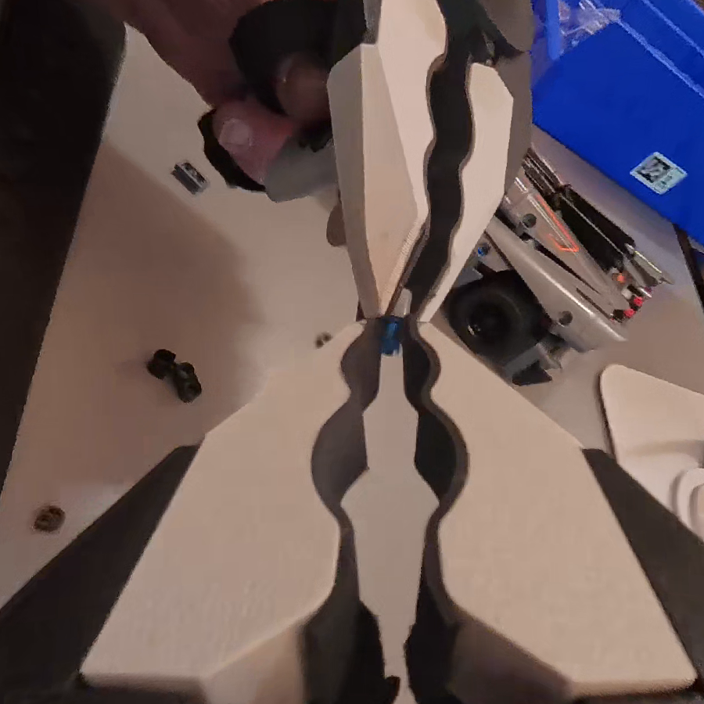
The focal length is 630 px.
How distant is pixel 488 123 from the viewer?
0.627 ft

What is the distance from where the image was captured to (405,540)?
28.2 centimetres

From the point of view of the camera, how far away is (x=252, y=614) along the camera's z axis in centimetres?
6.9

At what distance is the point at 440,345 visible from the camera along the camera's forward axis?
0.390 feet

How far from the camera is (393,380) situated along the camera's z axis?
32.6 centimetres

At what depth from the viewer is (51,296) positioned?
24.9cm

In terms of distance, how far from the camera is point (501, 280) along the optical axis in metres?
0.347

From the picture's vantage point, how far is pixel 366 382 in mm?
126
